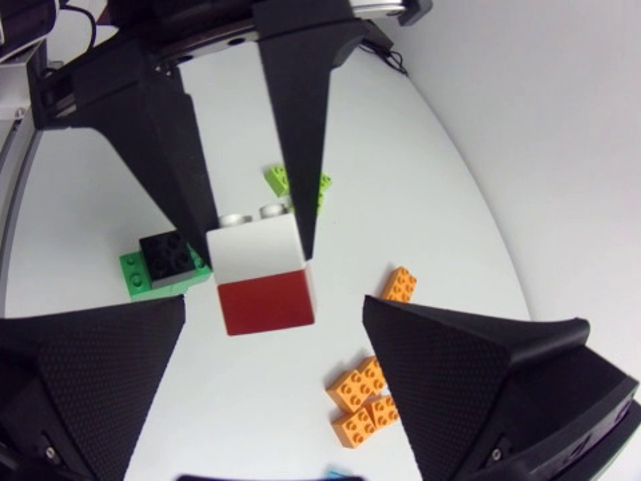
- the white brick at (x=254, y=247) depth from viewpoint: 10.0 centimeters
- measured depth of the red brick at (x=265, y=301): 10.0 centimeters
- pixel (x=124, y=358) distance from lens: 6.2 centimeters
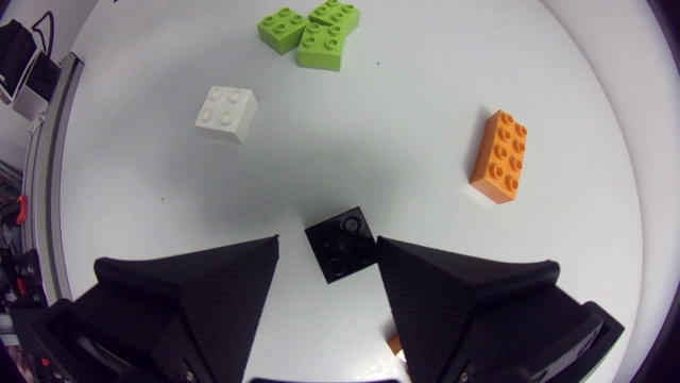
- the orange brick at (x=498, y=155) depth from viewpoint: 13.3 centimeters
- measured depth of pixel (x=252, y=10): 18.8 centimeters
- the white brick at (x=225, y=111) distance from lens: 13.5 centimeters
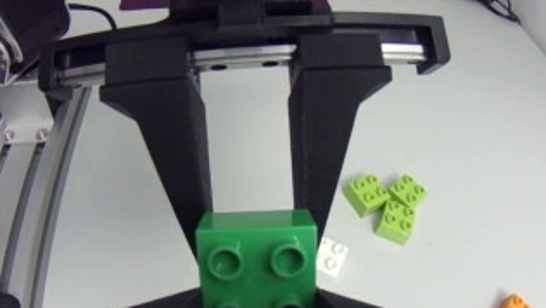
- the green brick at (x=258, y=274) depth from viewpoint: 10.6 centimeters
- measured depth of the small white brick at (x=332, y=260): 31.3 centimeters
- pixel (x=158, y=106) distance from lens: 13.1 centimeters
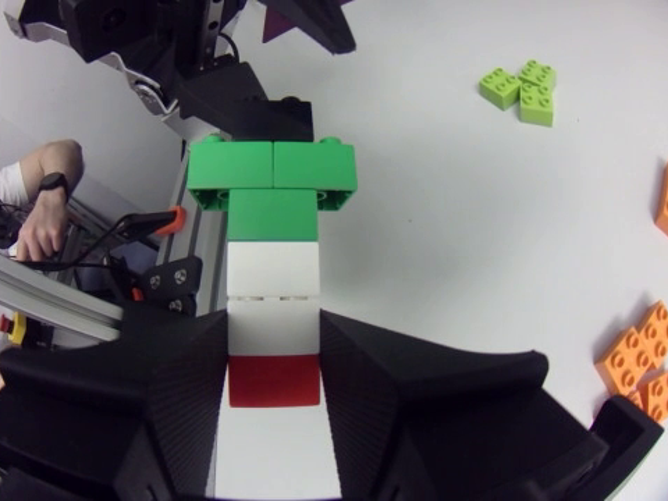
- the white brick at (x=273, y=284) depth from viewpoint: 10.8 centimeters
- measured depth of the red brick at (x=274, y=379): 10.3 centimeters
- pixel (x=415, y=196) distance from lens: 24.8 centimeters
